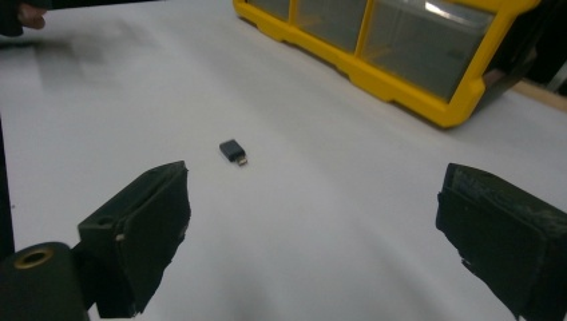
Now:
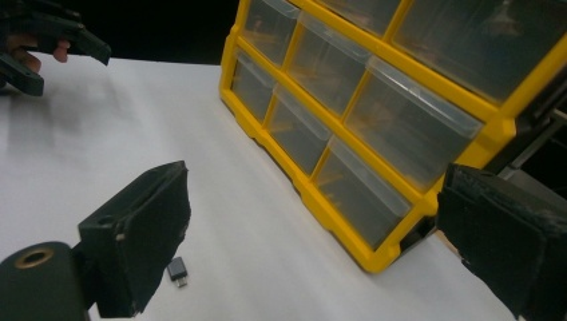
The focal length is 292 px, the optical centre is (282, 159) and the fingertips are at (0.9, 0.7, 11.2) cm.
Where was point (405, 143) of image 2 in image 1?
out of view
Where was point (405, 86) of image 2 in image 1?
out of view
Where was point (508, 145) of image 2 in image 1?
out of view
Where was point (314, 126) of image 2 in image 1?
out of view
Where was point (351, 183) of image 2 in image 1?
[408, 37]
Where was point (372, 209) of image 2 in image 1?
[439, 50]
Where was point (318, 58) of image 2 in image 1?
out of view
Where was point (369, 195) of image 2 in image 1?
[433, 35]
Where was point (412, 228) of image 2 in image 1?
[502, 41]
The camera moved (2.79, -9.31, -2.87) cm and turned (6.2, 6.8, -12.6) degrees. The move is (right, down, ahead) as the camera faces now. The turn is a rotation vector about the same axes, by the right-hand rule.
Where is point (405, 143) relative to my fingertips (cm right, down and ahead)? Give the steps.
Same point in image 1: out of view, so can't triangulate
Estimated depth: about 27.6 cm
Right of the camera = (x - centre x) * depth / focal length = (405 - 282) * 27.6 / 292 = 11.6 cm
Down from the camera = (y - centre y) * depth / focal length = (143 - 159) * 27.6 / 292 = -1.5 cm
Offset = (right, down, depth) - fingertips = (11.6, -1.5, 27.6) - (0.9, 0.7, 11.2) = (10.7, -2.2, 16.4) cm
Would closing now pinch that exact spot? no
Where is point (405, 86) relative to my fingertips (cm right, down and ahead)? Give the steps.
Same point in image 1: out of view, so can't triangulate
Estimated depth: about 25.7 cm
Right of the camera = (x - centre x) * depth / focal length = (405 - 282) * 25.7 / 292 = 10.8 cm
Down from the camera = (y - centre y) * depth / focal length = (86 - 159) * 25.7 / 292 = -6.4 cm
Offset = (right, down, depth) - fingertips = (10.8, -6.4, 25.7) - (0.9, 0.7, 11.2) = (9.9, -7.1, 14.5) cm
Would closing now pinch that exact spot? no
